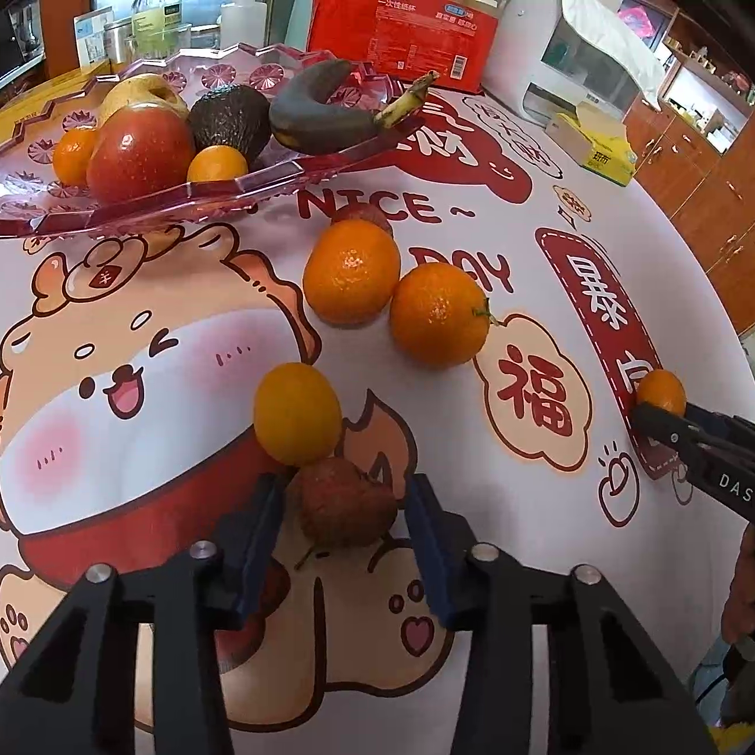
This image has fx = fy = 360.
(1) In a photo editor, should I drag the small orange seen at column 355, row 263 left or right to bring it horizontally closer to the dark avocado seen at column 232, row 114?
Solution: Left.
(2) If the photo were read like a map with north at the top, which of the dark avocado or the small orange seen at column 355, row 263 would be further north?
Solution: The dark avocado.
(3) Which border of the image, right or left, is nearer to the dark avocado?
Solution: Left.
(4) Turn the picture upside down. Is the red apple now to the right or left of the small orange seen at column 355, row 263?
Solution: Right.
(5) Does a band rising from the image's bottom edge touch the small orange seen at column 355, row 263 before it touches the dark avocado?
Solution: Yes.
